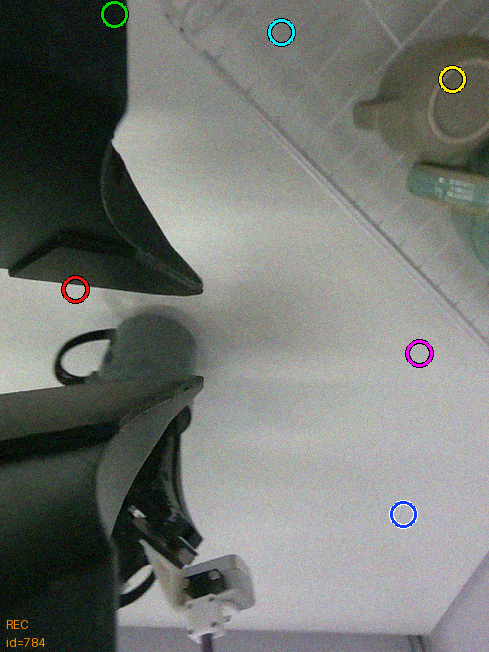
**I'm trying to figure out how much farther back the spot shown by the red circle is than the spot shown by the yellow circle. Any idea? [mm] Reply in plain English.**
The spot shown by the red circle sits 173 mm further back.

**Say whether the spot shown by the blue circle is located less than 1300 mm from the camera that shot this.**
yes

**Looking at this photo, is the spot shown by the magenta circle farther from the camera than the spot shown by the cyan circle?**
yes

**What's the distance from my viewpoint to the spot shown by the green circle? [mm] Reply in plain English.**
Around 34 mm.

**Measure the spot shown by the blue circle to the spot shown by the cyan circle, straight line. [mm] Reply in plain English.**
586 mm

